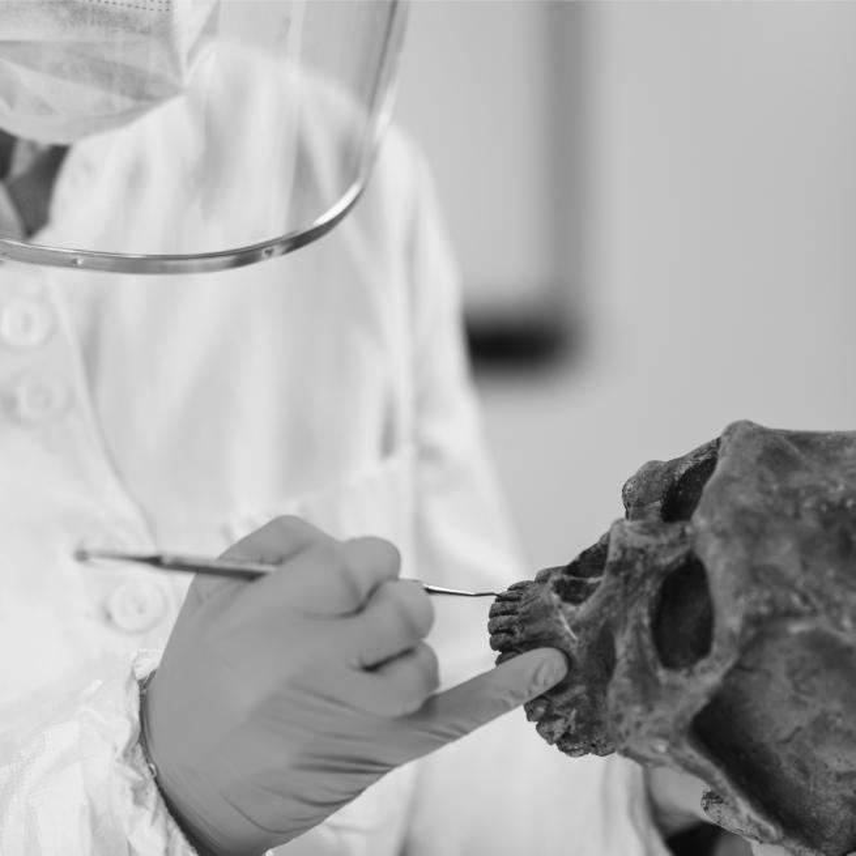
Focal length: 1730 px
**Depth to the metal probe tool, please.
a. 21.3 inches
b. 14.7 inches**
a

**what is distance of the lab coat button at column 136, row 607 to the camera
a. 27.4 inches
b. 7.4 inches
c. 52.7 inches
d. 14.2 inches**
a

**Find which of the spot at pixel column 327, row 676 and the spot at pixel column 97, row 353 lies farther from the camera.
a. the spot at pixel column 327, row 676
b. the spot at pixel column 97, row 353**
b

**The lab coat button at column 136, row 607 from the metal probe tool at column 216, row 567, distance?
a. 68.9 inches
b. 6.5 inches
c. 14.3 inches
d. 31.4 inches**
b

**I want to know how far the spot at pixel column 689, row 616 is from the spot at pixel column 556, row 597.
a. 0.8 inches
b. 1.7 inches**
b

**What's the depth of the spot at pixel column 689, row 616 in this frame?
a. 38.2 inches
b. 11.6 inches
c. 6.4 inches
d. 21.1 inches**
d

